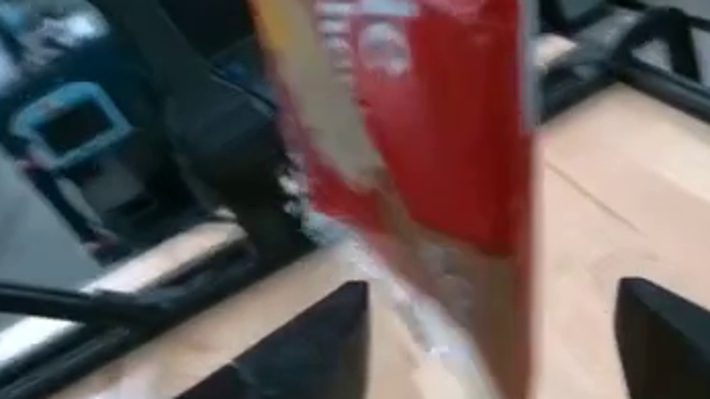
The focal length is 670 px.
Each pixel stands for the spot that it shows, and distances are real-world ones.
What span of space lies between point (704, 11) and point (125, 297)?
2608mm

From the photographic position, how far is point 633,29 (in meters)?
0.608

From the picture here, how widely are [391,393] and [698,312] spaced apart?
369mm

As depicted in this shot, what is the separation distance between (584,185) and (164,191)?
243.2 centimetres

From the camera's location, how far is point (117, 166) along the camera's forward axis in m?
2.686

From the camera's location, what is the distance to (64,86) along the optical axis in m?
2.465

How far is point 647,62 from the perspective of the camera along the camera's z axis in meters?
0.593

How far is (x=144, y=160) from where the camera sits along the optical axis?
267.9 centimetres

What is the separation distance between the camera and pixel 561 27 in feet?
9.506

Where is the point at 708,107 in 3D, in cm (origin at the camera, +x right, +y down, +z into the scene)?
(28.4, -7.4, 50.1)

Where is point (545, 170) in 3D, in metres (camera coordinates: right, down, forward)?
(0.167, -0.025, 0.563)

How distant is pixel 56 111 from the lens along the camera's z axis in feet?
8.110

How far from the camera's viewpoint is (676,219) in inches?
17.25

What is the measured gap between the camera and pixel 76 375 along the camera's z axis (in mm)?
638

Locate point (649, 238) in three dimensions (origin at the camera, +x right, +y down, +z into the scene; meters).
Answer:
(0.203, 0.027, 0.436)

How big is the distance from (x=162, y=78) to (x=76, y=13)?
222.3cm

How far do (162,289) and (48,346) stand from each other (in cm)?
13.5
